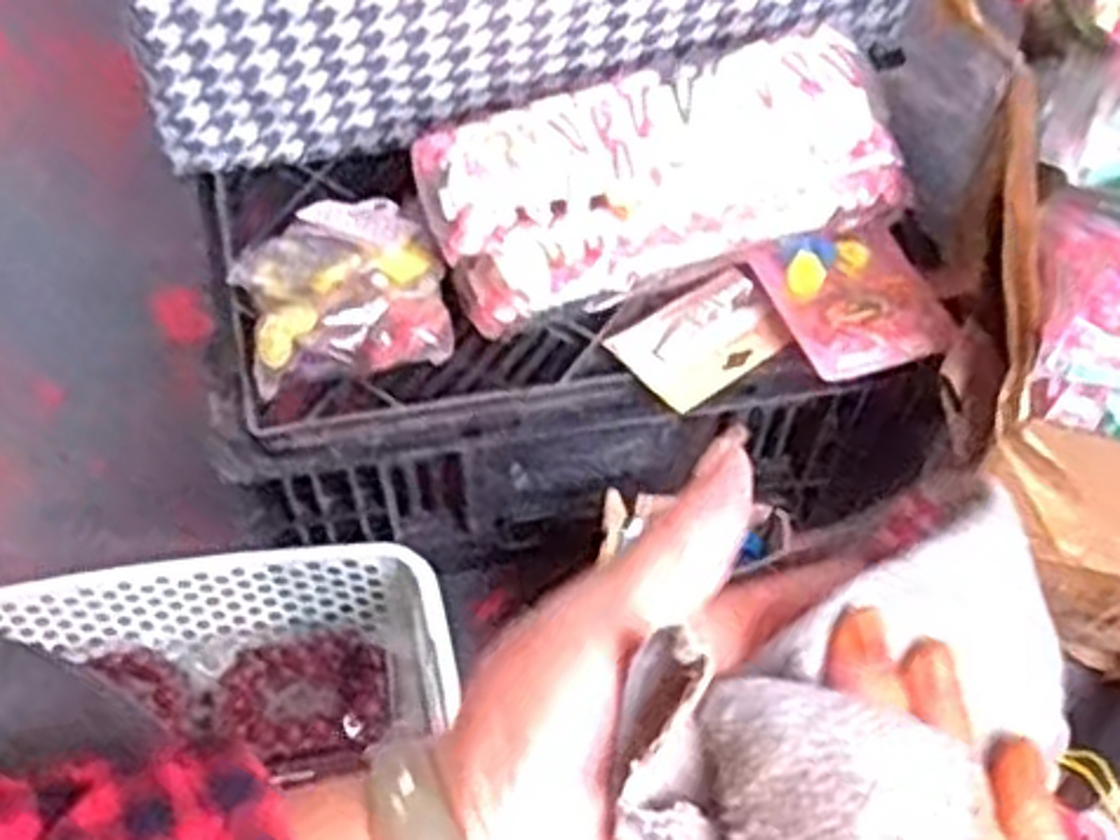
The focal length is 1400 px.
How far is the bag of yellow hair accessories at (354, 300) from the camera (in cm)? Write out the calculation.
Opposite edges: (251, 312), (444, 270)
True span ≈ 9.7 cm
Span in the image = √((444 - 251)² + (312 - 270)²) = 198 px
Depth = focal length · true span / span in the image = 1400 · 9.7 / 198 = 68.6 cm
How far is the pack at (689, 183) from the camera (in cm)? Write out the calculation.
Opposite edges: (434, 246), (885, 110)
True span ≈ 23.4 cm
Span in the image = √((885 - 434)² + (246 - 110)²) = 471 px
Depth = focal length · true span / span in the image = 1400 · 23.4 / 471 = 69.6 cm
